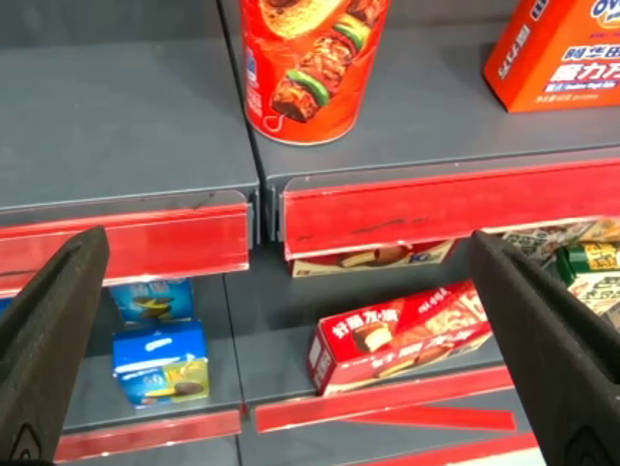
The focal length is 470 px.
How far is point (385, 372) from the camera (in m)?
0.59
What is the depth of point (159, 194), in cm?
24.5
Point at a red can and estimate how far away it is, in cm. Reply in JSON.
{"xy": [302, 65], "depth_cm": 22.2}
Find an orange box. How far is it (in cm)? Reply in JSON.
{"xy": [603, 50], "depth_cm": 25.2}
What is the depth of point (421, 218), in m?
0.26
